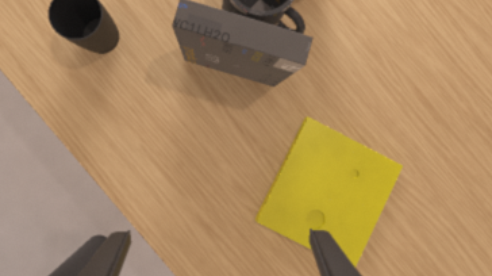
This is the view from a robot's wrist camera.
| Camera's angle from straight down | 6° |
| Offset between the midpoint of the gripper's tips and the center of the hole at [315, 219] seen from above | 14.2 cm |
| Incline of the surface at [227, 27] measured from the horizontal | 0° |
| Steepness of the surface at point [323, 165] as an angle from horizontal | 0° |
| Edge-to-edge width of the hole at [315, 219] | 2.3 cm |
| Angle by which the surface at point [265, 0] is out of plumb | 90° |
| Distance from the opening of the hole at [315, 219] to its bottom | 0.5 cm |
